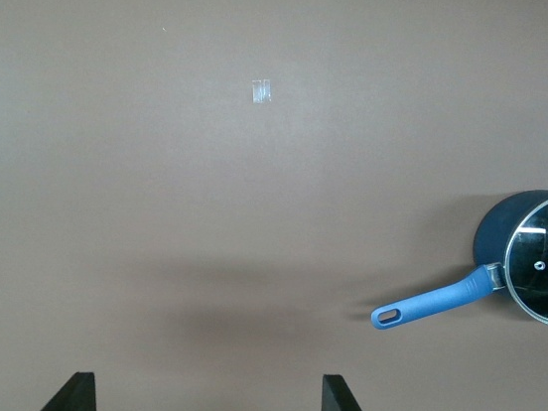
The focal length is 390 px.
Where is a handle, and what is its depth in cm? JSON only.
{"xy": [431, 304], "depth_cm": 46.1}
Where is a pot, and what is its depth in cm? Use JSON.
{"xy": [524, 254], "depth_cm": 46.3}
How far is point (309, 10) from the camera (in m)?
0.509
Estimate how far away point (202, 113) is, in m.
0.540
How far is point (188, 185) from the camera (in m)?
0.556
